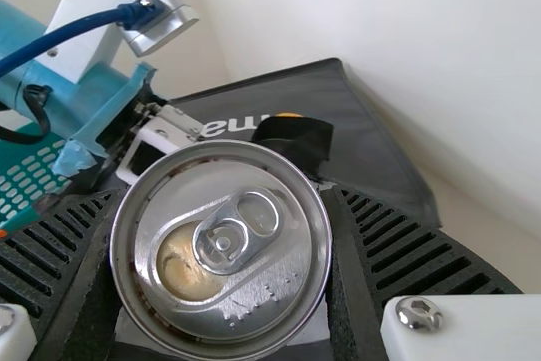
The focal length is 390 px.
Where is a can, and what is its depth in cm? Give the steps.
Location: (220, 238)
Edges: (171, 351), (271, 151)
Apparent size = sqrt((271 - 171)**2 + (351 - 151)**2) = 224 px
Real size ~ 5.4 cm
Depth = focal length * real size / apparent size = 390 * 5.4 / 224 = 9.4 cm
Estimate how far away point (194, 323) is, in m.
0.09
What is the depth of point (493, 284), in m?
0.07
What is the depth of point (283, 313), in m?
0.09
